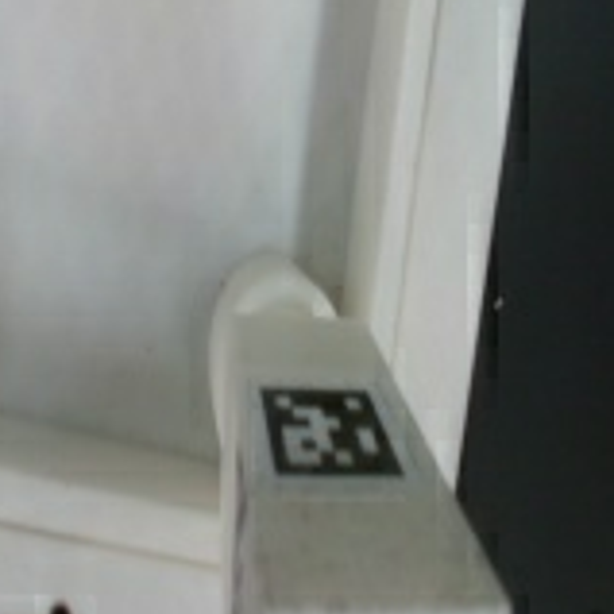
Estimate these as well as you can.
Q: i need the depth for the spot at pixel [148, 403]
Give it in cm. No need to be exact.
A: 16 centimetres
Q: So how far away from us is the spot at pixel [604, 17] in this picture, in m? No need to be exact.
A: 0.18 metres
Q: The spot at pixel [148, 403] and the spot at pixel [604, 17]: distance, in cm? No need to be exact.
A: 15 centimetres
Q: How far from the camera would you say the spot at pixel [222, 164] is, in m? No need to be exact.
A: 0.16 metres
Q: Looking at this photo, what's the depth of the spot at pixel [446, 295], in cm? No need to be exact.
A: 15 centimetres
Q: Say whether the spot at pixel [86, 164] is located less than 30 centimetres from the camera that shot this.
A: yes
